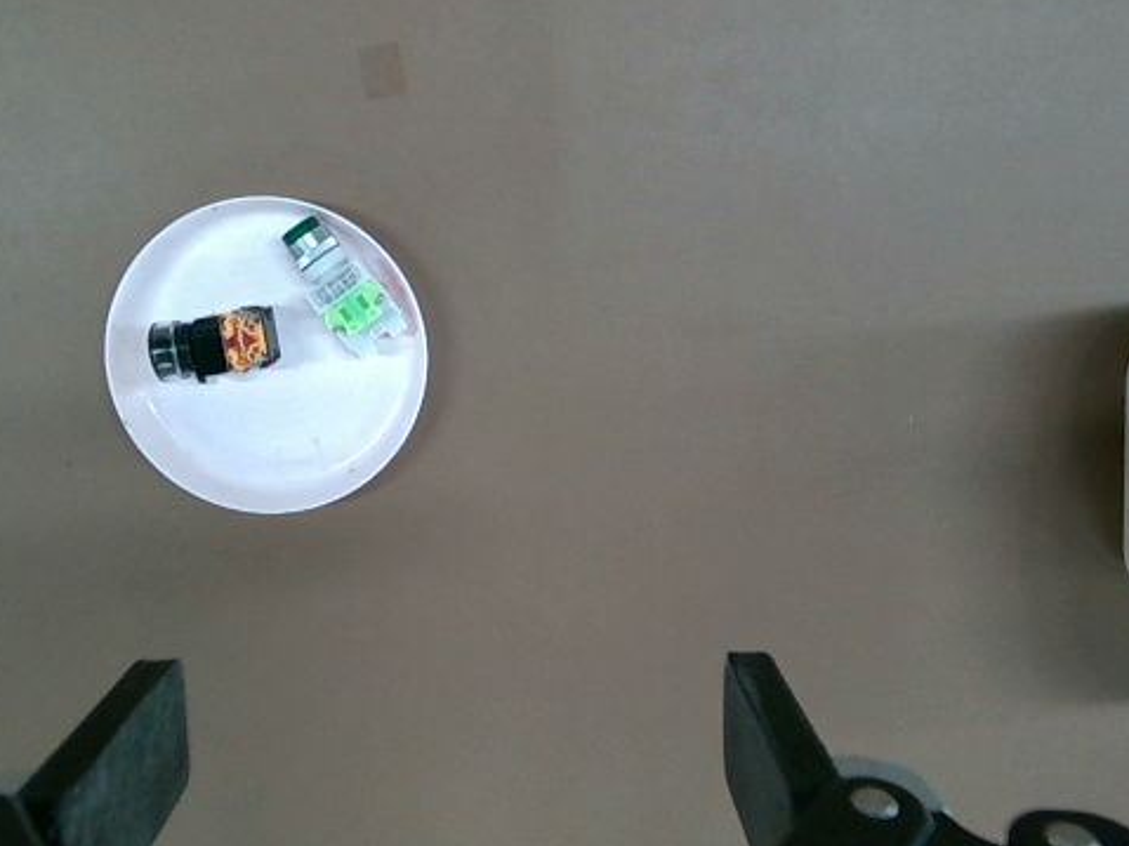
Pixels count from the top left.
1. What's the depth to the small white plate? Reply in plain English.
It's about 548 mm away.
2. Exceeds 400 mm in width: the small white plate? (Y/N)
N
